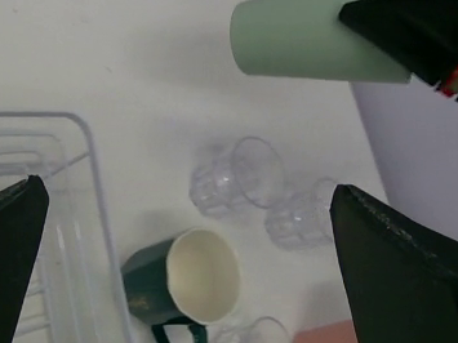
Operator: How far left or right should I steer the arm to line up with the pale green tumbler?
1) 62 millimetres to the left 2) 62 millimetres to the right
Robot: 2) 62 millimetres to the right
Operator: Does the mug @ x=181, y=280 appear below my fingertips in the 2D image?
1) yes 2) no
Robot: 1) yes
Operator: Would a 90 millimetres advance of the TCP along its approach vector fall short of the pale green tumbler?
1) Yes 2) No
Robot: 1) Yes
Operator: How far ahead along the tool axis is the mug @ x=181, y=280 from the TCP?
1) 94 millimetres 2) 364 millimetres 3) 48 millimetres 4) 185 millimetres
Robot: 1) 94 millimetres
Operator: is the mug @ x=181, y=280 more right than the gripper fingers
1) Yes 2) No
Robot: 2) No
